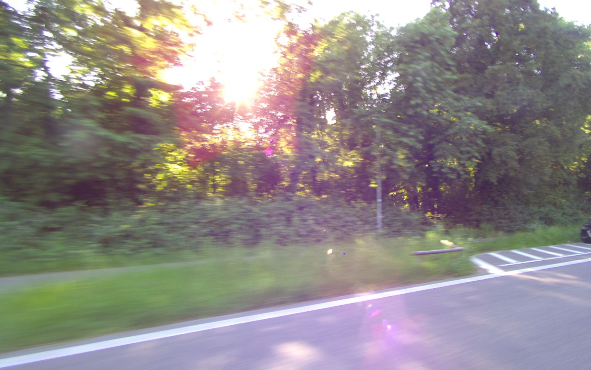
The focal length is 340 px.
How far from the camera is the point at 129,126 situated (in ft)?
48.1

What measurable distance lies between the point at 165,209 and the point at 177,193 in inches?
51.4

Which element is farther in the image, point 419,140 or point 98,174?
point 419,140

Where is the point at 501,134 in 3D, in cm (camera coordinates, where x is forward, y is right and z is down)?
(1755, 1075, -251)

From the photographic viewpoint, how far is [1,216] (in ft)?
31.3

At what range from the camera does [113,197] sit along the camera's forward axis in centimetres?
1175

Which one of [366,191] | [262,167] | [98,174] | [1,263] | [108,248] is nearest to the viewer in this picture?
[1,263]

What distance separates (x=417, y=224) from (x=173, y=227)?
11.5 meters

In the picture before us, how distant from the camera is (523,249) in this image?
445 inches

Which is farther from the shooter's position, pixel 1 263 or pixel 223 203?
pixel 223 203

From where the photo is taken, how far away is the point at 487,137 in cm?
1979

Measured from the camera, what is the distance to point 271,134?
17.2m

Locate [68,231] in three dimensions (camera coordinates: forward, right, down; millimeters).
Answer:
(10752, -7044, 1379)

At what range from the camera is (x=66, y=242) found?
10.2m

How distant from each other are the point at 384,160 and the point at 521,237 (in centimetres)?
666

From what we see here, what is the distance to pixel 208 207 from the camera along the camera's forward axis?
13.3 metres

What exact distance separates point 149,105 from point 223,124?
4907 mm

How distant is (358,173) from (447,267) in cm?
1209

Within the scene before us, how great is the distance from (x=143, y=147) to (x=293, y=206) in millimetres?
6272

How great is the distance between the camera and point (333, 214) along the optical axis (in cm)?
1494

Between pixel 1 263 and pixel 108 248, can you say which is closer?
pixel 1 263

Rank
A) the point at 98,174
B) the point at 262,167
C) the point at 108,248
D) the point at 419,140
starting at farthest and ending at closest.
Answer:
the point at 419,140 → the point at 262,167 → the point at 98,174 → the point at 108,248

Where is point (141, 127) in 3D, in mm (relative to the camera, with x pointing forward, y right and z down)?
(14291, -6337, -2266)
